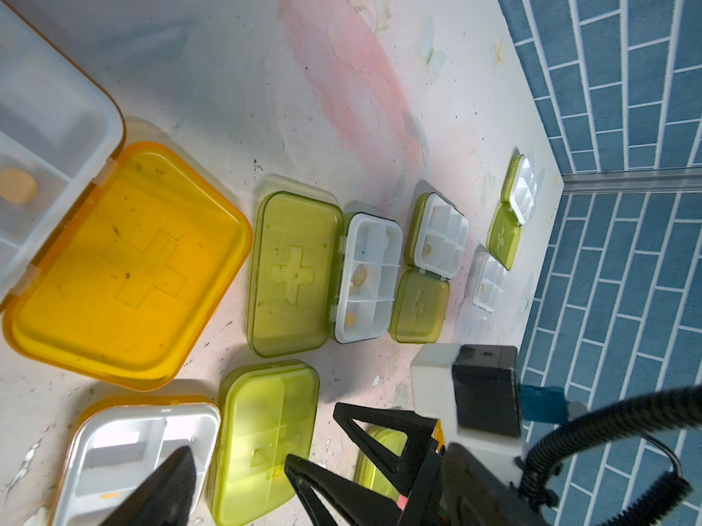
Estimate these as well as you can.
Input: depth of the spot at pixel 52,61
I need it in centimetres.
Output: About 10.4 cm
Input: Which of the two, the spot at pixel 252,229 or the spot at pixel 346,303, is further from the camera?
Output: The spot at pixel 346,303
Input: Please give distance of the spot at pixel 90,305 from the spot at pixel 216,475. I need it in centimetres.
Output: About 12.8 cm
